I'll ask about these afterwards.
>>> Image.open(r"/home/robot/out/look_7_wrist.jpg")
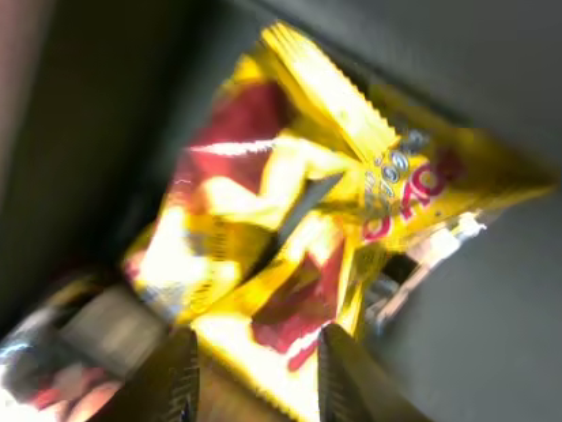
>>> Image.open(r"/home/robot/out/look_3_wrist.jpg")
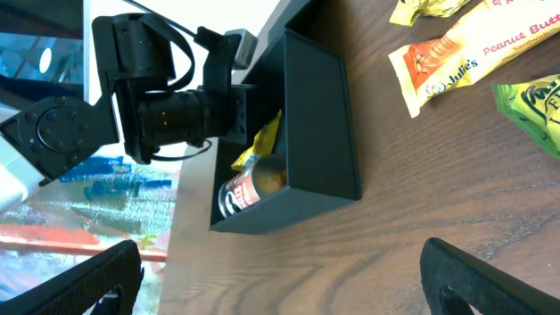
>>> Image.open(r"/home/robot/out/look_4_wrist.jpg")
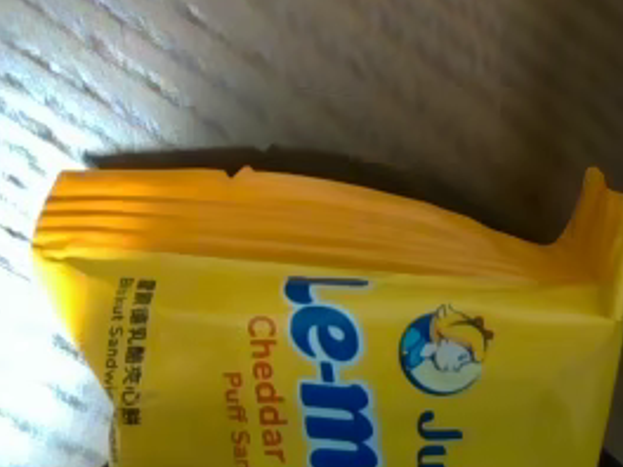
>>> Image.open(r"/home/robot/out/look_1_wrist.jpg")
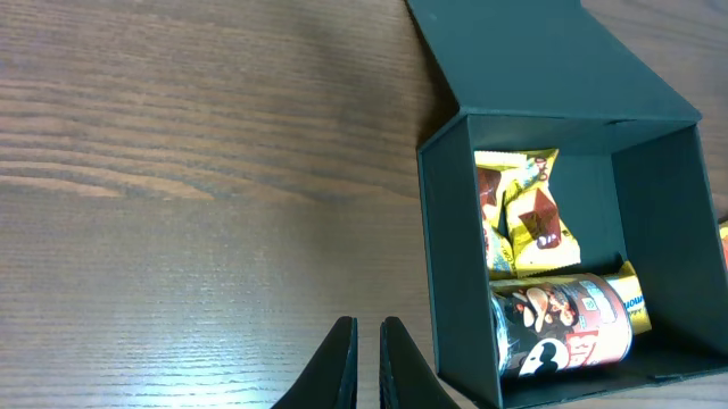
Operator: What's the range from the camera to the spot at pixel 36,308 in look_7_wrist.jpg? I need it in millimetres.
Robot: 135 mm.
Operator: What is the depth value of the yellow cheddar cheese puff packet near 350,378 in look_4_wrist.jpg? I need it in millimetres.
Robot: 70 mm.
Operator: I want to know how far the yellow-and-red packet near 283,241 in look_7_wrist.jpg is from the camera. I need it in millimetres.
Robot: 140 mm.
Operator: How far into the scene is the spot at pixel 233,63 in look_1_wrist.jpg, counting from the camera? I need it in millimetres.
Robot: 289 mm.
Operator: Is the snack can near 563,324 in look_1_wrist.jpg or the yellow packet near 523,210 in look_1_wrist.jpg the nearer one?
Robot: The snack can.
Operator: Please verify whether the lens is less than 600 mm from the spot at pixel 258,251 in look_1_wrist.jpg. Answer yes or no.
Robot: Yes.
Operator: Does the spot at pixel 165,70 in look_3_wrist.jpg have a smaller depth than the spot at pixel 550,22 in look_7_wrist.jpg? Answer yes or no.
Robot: No.
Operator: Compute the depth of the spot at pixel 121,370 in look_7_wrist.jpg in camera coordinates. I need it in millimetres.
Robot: 134 mm.
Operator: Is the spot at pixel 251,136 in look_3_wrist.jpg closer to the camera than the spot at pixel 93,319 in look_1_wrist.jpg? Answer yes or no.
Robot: No.
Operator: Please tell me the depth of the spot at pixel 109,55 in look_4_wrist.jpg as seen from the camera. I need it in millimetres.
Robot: 86 mm.
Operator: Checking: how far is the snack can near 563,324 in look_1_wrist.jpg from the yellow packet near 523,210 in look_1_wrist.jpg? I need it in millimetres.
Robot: 88 mm.
